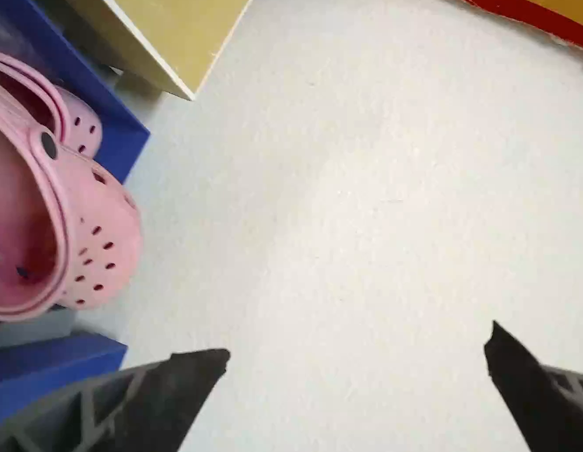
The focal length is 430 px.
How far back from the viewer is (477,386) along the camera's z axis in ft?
1.26

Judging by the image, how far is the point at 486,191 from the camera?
0.42m

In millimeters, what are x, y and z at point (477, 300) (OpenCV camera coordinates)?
(183, 72, 401)

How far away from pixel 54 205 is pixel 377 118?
323 millimetres

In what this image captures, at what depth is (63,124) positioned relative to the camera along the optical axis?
305 mm

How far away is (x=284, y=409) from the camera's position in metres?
0.41

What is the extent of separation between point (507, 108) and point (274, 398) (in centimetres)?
39.0

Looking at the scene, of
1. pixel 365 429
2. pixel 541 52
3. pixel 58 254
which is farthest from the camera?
pixel 541 52

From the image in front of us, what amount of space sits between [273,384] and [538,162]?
359mm

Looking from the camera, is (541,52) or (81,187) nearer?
(81,187)

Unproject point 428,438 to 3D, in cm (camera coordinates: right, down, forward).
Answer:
(12.8, 20.5, 38.2)

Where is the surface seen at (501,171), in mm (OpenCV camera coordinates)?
(218, -60, 423)

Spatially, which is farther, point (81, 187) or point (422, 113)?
point (422, 113)

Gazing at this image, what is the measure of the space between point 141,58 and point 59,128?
8.9 cm

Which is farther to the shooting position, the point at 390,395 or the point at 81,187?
the point at 390,395

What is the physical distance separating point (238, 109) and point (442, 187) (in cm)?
23.3

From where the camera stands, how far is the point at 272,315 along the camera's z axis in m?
0.42

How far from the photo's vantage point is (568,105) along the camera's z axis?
0.43 metres

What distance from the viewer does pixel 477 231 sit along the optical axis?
0.41 metres

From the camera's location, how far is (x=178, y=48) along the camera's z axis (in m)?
0.35

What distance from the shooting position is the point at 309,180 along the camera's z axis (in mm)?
447

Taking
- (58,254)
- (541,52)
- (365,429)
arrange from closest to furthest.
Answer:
(58,254) < (365,429) < (541,52)

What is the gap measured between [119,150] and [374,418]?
13.83 inches
